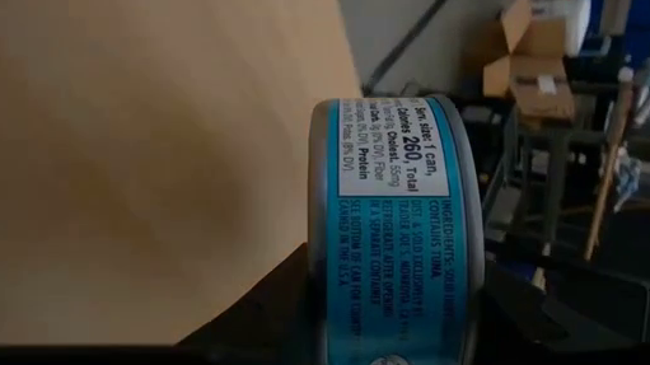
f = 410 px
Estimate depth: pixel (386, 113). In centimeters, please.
Somewhere near 9.5 cm.
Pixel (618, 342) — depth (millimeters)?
That's 56 mm.
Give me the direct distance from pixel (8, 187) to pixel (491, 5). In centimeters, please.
Around 321.7 cm.
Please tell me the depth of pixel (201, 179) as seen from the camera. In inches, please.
About 5.1 in from the camera.
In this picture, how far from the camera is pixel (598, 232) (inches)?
It's 125.8 in away.
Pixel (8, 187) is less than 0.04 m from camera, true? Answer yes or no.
No
